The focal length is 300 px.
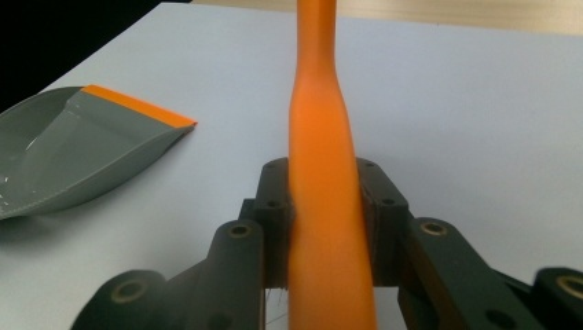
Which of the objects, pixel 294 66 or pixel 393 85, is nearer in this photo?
pixel 393 85

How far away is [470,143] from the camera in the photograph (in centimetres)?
17.7

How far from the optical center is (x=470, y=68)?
216mm

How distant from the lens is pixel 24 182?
25.0cm

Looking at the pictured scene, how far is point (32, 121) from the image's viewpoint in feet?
0.959

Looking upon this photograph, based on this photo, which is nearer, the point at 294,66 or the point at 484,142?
the point at 484,142

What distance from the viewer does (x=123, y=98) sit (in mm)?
297

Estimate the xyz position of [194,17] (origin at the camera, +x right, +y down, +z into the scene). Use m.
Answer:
(-0.127, -0.193, 0.390)

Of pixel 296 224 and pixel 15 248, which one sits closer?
pixel 296 224

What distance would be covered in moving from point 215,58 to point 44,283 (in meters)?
0.236

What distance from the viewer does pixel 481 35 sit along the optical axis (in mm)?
235

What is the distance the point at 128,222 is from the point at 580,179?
264 millimetres

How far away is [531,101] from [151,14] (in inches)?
18.48

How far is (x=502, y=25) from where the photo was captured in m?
0.265

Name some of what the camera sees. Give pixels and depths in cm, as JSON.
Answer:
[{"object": "dustpan", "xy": [76, 149], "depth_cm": 26.5}, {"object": "handle", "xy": [326, 200], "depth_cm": 8.1}]

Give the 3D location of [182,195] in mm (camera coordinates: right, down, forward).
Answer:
(-75, 22, 205)

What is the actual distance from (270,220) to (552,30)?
12.06 inches

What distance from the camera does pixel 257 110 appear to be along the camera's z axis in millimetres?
243
